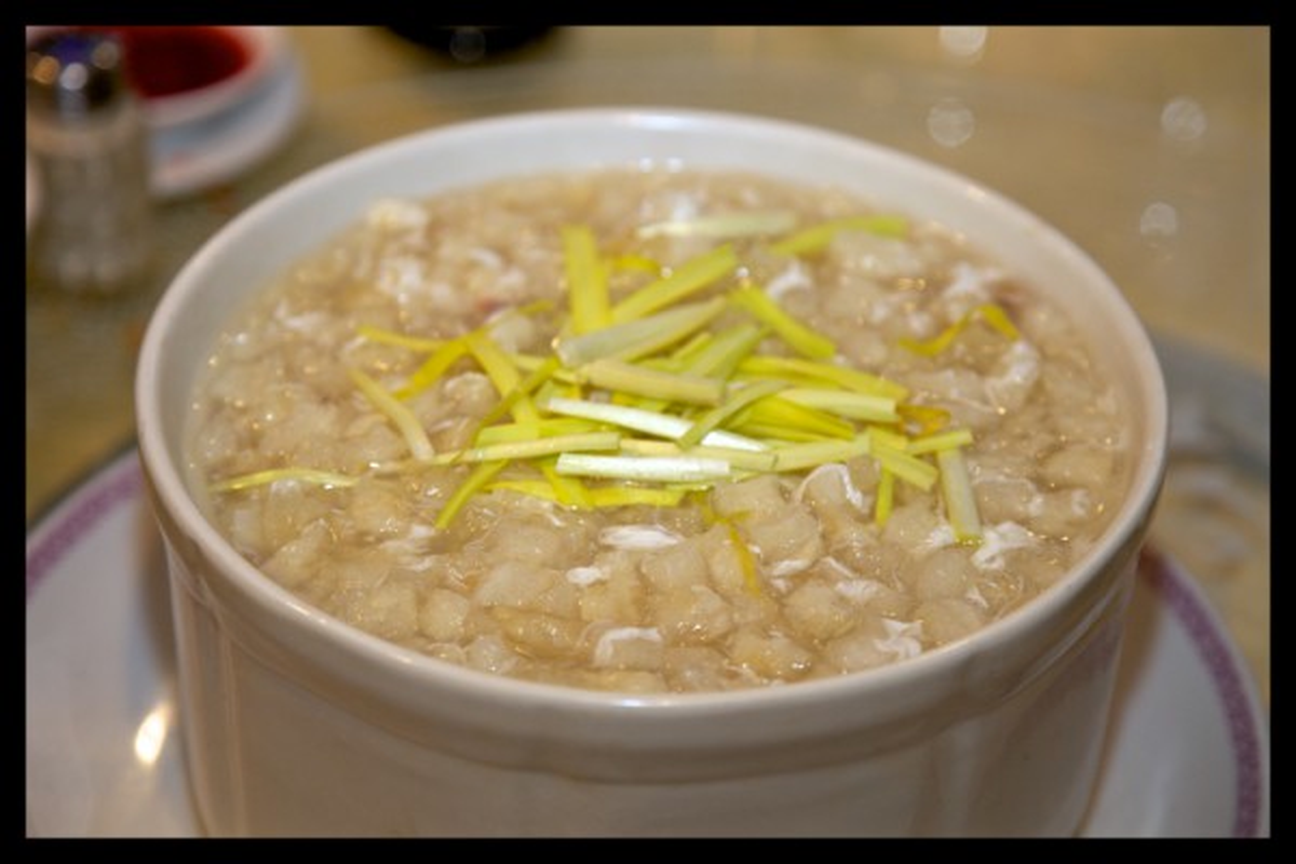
Please report the distance between the lens and the white ceramic bowl at (595, 748).
=> Around 48.8 cm.
Along its longest axis, how long is the glass salt shaker at (87, 167)?
=> It measures roughly 8.0 cm.
Please check if the glass salt shaker at (87, 167)'s width goes beyond 1 cm.
=> Yes
